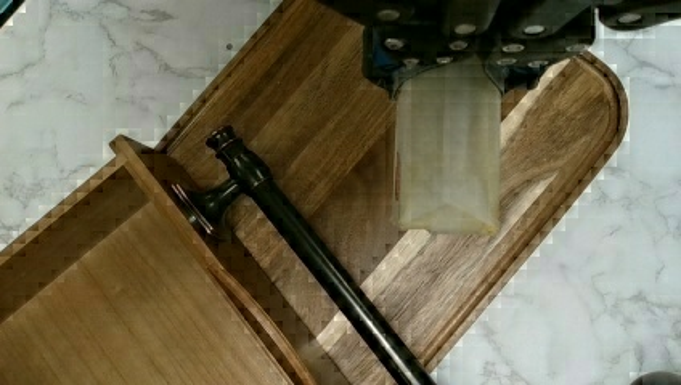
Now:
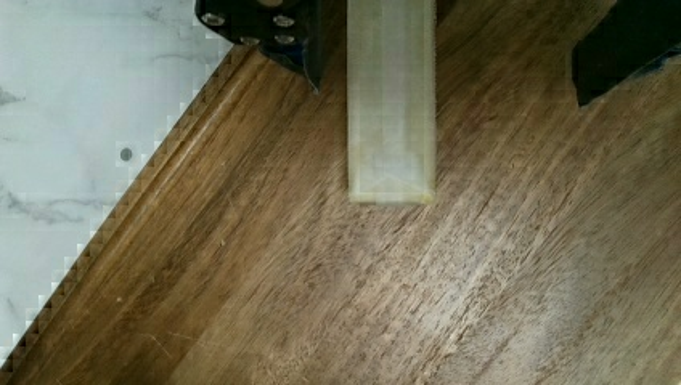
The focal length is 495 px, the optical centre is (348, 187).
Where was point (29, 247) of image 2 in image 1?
[174, 90]
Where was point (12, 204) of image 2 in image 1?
[166, 68]
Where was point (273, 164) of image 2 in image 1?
[304, 48]
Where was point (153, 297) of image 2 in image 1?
[242, 107]
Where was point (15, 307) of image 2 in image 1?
[163, 119]
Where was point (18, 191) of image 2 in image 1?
[170, 62]
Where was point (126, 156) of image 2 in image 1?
[229, 47]
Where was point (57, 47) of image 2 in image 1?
out of view
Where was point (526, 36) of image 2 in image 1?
out of view
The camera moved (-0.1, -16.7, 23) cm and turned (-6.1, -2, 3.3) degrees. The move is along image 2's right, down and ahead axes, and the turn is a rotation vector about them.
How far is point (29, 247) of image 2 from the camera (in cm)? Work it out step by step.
Match in image 1: (174, 90)
Lens distortion: small
Without the rotation = (174, 90) rotated by (6.1, 2, -3.3) degrees = (182, 45)
Parallax in y = 45 - 247 = -202 px
Pixels from centre = 45 - 187 = -142 px
Depth = (focal length * move down - pixels from centre * move ahead) / parallax = (495 * (-16.7) - (-142) * 23) / (-202) = (-8266.5 - (-3266)) / (-202) = -5000.5 / (-202) = 24.8 cm
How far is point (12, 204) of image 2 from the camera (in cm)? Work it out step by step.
Match in image 1: (166, 68)
Lens distortion: small
Without the rotation = (166, 68) rotated by (6.1, 2, -3.3) degrees = (172, 23)
Parallax in y = 23 - 204 = -181 px
Pixels from centre = 23 - 187 = -164 px
Depth = (focal length * move down - pixels from centre * move ahead) / parallax = (495 * (-16.7) - (-164) * 23) / (-181) = (-8266.5 - (-3772)) / (-181) = -4494.5 / (-181) = 24.8 cm
